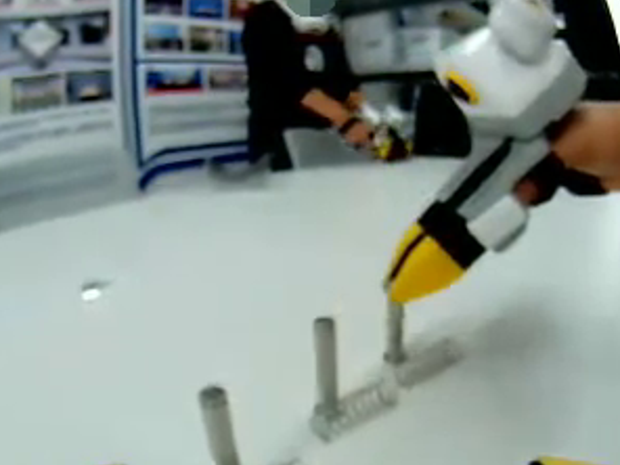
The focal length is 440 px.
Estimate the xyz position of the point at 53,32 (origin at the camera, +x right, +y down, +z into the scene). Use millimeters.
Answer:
(-1225, -974, 1718)

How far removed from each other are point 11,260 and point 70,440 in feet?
1.694

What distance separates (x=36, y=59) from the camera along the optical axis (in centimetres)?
168.6

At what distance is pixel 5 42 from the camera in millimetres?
1555

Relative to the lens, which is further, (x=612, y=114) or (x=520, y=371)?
(x=520, y=371)

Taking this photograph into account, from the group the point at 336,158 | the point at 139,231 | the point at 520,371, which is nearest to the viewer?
the point at 520,371

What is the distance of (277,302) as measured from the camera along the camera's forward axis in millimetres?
396

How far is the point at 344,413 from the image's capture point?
0.234 meters

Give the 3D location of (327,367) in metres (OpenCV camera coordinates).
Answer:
(0.009, 0.071, 0.225)

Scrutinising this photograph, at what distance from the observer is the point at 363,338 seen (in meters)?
0.323

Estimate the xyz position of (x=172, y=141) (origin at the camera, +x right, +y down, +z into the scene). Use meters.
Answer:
(-0.745, -0.501, 2.308)

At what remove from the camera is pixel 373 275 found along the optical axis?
1.495ft

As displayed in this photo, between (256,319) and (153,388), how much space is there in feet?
0.389

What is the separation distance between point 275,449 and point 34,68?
2146mm

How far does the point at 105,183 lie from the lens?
1057mm

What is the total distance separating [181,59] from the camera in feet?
7.408

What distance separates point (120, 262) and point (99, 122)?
176.2 centimetres

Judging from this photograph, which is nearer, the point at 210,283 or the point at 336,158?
the point at 210,283

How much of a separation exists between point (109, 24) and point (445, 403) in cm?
231.9

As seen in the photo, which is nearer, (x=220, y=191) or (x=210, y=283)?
(x=210, y=283)

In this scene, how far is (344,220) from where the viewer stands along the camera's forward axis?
0.708 m

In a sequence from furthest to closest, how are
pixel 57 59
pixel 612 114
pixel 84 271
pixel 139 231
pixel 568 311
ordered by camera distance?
1. pixel 57 59
2. pixel 139 231
3. pixel 84 271
4. pixel 568 311
5. pixel 612 114

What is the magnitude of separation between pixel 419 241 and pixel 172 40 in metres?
2.341
